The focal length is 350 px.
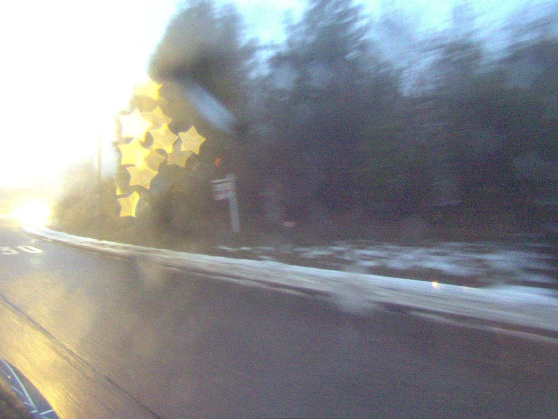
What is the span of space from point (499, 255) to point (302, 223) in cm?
560

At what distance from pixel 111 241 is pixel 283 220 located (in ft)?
37.8

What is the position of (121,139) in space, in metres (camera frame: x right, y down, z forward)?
(-7.16, -3.10, 16.18)

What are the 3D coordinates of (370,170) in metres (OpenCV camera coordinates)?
(2.30, -0.96, 8.64)

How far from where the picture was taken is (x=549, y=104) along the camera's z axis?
4.92 meters

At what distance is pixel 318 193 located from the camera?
1009 cm

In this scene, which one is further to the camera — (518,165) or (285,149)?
(285,149)

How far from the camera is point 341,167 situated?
9373mm

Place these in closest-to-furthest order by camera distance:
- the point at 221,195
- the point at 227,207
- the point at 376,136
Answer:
the point at 376,136 → the point at 221,195 → the point at 227,207

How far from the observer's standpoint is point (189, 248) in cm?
1279

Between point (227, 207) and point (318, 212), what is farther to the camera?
point (227, 207)

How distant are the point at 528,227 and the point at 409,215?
248cm

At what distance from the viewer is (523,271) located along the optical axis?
5606mm

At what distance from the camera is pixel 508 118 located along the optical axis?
5.32 m

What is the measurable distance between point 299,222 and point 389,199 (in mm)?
3171

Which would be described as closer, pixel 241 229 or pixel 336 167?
pixel 336 167

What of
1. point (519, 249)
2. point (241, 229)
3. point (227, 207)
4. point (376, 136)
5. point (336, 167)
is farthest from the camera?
point (227, 207)

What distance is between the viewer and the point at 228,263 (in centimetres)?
963

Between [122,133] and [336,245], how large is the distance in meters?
11.6

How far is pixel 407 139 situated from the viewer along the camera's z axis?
811 cm

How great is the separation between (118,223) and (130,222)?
5.50ft

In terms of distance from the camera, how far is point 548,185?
6386mm

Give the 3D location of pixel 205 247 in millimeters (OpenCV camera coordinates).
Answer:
(-2558, 1293, 12278)
